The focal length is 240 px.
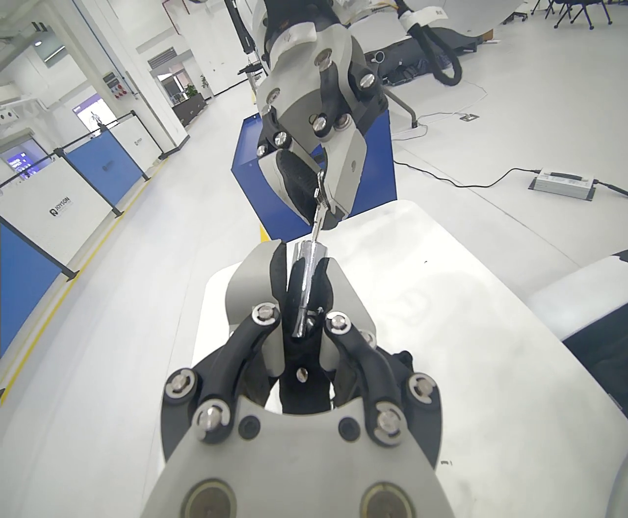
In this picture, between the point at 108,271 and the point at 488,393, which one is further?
the point at 108,271

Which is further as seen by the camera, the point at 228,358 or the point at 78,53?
the point at 78,53

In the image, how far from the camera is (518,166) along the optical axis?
4.600 feet

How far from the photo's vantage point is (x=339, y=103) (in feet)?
0.404

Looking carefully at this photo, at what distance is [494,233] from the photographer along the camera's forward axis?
1.146 meters

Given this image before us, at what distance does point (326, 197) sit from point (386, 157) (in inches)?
23.02

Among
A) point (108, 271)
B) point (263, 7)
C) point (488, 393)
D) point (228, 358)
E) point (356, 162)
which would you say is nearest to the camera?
point (228, 358)

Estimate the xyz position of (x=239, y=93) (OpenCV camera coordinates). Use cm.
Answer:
(-163.9, -454.0, 610.2)

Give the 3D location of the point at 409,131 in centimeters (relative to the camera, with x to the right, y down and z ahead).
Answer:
(104.8, -127.0, 220.3)

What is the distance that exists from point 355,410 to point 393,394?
0.012 meters

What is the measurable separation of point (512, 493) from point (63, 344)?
2.720m

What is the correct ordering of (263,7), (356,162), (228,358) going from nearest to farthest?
1. (228,358)
2. (356,162)
3. (263,7)

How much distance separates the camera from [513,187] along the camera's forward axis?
1303 mm

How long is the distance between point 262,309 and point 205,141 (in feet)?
19.282

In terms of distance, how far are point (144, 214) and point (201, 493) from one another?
3942mm

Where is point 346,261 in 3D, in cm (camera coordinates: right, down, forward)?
(10.5, -0.3, 53.4)

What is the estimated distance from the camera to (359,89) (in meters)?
0.123

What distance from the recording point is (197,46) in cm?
546.5

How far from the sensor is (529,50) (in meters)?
2.557

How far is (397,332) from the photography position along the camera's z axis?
1.259 ft

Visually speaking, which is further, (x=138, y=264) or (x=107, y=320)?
(x=138, y=264)

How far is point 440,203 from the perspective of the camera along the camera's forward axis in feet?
4.670

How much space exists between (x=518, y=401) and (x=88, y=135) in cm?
557.3
